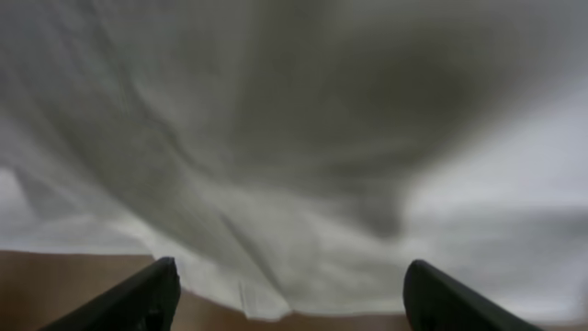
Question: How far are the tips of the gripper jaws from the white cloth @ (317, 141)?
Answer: Approx. 1.8 in.

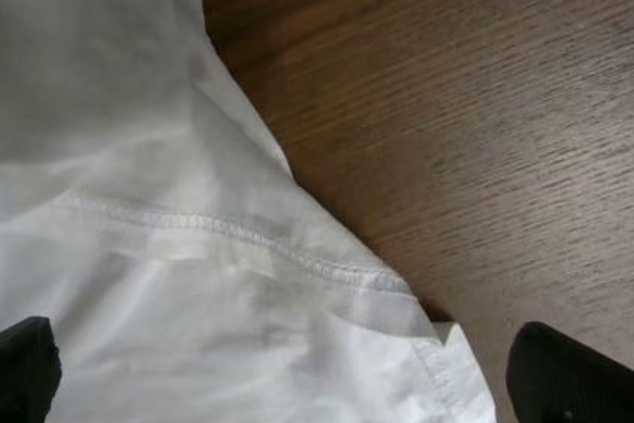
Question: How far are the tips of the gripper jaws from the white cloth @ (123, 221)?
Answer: Approx. 3.8 in.

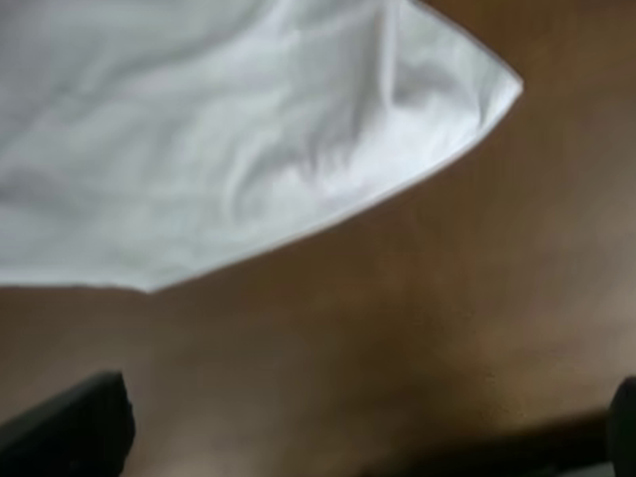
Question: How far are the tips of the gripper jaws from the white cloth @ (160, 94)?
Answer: Approx. 12.0 in.

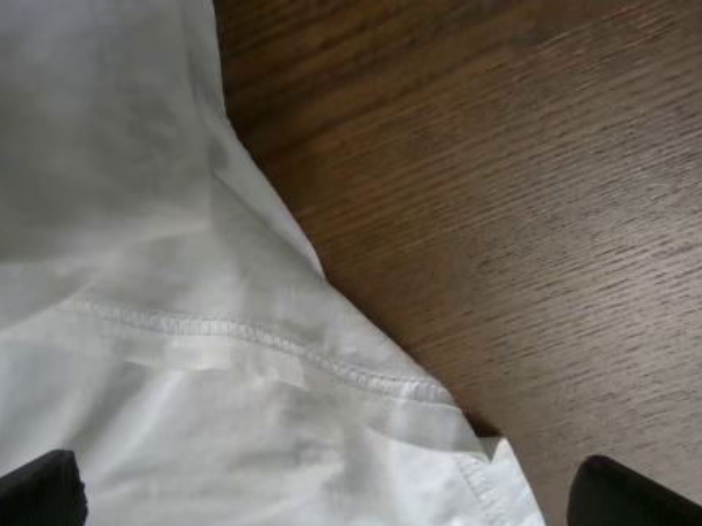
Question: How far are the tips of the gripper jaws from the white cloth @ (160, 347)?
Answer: Approx. 3.7 in.

